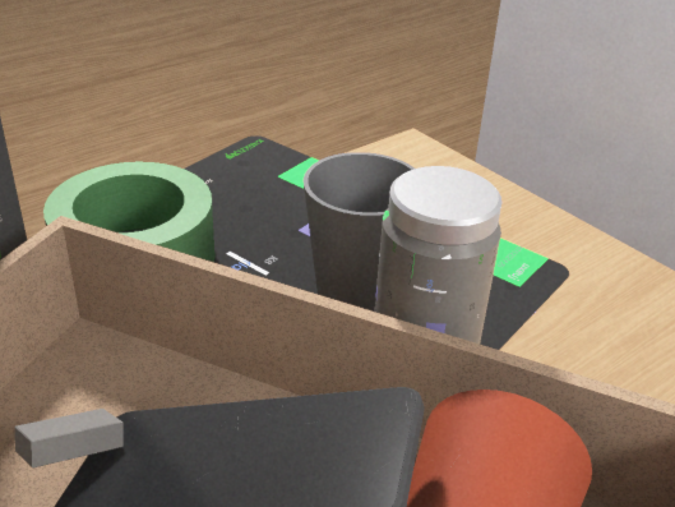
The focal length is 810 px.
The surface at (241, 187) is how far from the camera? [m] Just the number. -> 0.668
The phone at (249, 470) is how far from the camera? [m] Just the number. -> 0.332
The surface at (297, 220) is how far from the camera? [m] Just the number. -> 0.631
